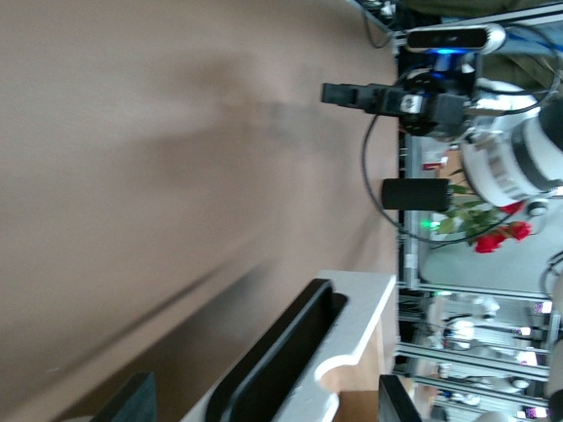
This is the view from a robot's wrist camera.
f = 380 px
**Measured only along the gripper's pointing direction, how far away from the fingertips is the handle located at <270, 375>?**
5 cm.

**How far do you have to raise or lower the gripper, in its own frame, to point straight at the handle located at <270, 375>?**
Down 2 cm.

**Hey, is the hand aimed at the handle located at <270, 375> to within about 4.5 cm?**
Yes.

